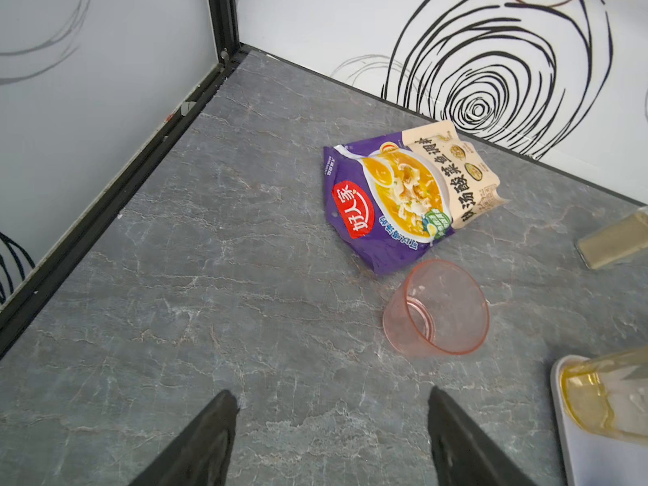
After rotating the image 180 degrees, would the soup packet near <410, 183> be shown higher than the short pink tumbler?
no
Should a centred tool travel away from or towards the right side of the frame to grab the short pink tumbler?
towards
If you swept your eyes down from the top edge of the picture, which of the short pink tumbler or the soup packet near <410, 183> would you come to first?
the soup packet
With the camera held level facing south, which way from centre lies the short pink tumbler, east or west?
west
